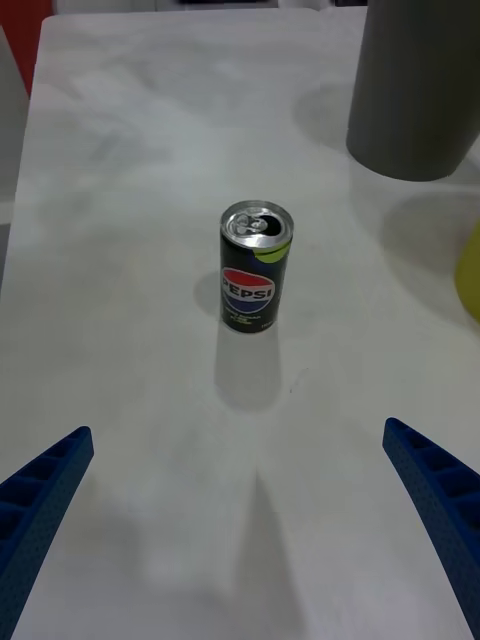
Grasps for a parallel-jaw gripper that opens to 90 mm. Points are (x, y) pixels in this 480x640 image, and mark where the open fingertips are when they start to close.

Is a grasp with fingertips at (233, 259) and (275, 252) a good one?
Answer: No

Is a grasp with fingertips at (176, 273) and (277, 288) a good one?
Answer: No

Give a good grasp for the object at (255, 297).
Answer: [[205, 249], [302, 260]]

